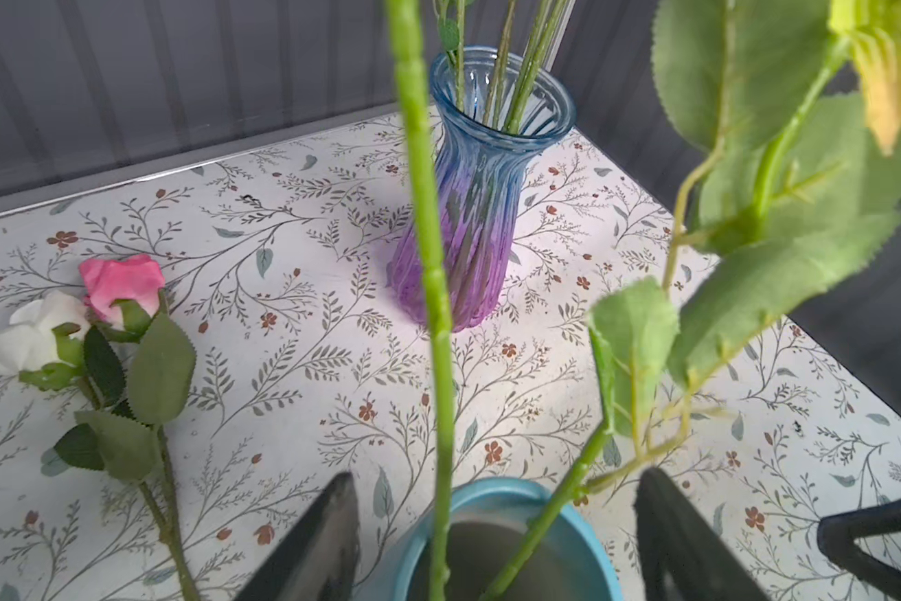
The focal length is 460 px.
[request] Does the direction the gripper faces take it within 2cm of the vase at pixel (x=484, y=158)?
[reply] yep
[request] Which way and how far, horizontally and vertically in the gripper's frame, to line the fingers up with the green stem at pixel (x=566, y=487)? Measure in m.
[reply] right 0.023m and down 0.043m
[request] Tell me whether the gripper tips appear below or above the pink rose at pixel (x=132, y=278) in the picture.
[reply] below
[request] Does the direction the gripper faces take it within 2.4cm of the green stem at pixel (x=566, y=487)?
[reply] nope
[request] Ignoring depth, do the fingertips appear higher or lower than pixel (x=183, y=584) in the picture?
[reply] higher
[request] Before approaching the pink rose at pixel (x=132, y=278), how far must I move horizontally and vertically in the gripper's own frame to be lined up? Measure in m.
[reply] left 0.267m and down 0.094m
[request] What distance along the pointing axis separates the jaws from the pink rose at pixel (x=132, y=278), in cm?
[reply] 23.4cm
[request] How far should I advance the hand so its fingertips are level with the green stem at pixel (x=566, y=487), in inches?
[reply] 1.3in
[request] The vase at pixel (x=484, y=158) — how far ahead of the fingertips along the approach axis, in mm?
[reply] 227mm
